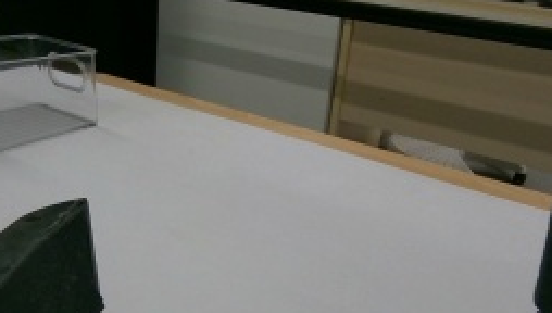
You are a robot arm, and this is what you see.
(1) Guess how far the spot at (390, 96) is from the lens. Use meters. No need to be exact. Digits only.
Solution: 1.51
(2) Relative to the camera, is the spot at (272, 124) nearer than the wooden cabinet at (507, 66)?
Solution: yes
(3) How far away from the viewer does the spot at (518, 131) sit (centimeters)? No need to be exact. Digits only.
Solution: 134
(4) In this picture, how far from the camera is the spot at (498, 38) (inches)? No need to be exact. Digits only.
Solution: 39
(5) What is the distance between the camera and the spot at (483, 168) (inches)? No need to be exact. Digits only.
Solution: 81
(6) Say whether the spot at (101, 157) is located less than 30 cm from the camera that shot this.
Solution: no
